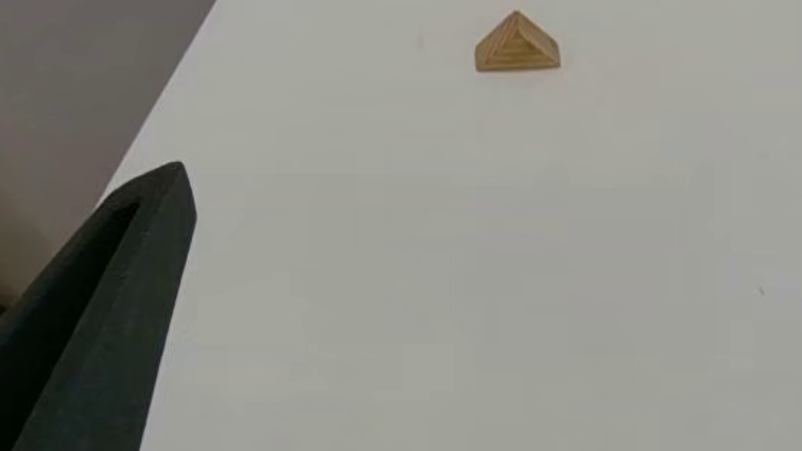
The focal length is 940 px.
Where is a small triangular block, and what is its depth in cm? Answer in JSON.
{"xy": [516, 45], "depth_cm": 52.4}
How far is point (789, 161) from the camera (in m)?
0.466
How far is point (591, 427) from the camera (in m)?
0.363
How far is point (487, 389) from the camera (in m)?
0.378
